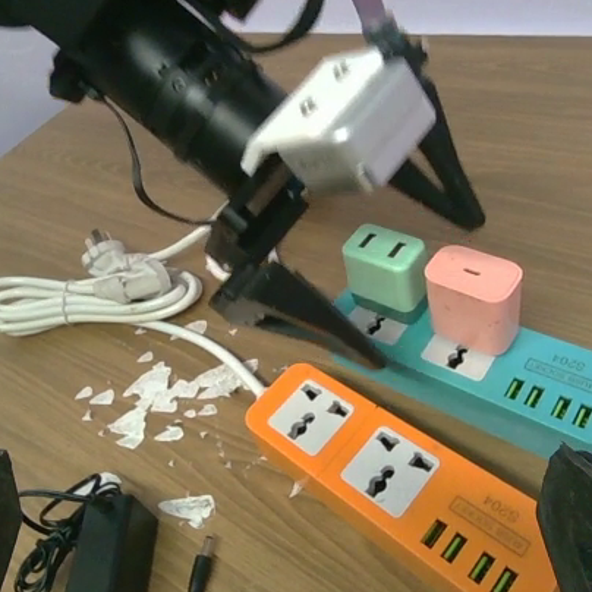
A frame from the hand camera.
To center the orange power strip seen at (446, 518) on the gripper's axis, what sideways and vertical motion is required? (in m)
0.070 to the right; 0.121 down
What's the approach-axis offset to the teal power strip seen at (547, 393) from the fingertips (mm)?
147
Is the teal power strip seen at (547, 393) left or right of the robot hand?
right
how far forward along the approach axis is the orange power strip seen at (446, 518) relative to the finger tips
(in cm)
10.2
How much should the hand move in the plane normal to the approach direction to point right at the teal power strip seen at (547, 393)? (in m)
0.126 to the right; 0.090 down
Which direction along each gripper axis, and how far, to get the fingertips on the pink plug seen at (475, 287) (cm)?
9.1 to the right; 4.5 down; 16.8 forward
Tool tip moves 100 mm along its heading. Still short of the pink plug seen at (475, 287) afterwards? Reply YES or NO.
YES
